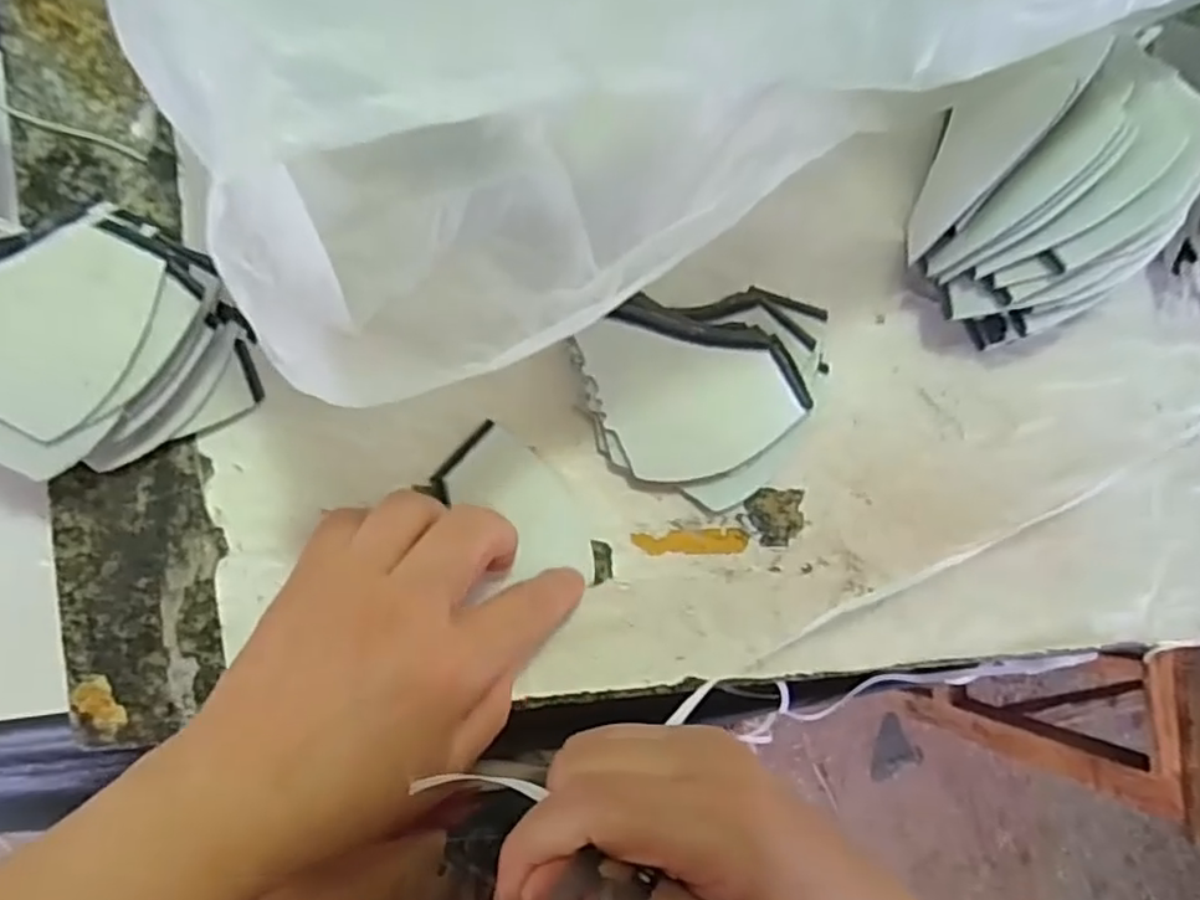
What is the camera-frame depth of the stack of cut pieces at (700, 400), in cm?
31.5
